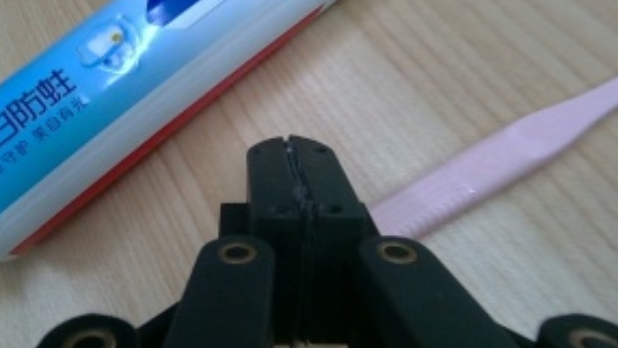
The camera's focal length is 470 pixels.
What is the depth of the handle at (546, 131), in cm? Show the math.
Actual size ≈ 1.2 cm
Endpoints: (536, 113), (559, 152)
Apparent size = √((559 - 536)² + (152 - 113)²) = 45 px
Depth = focal length × actual size / apparent size = 470 × 1.2 / 45 = 12.5 cm
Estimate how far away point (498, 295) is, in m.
0.108
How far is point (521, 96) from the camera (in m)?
0.126
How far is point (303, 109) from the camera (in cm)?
13.6
